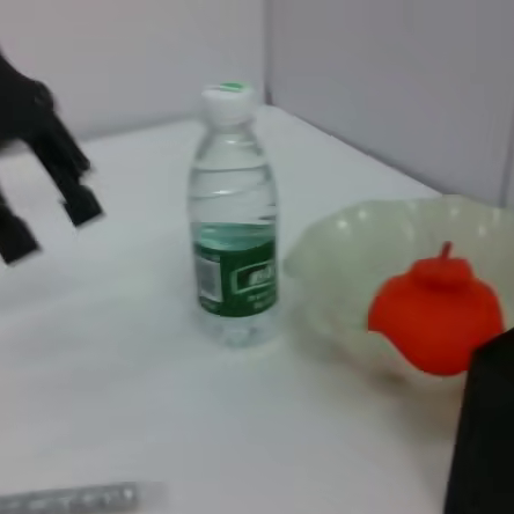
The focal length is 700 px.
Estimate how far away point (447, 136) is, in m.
0.675
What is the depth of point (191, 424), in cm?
43.7
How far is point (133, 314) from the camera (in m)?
0.545
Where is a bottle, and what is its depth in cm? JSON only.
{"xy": [232, 182], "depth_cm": 44.0}
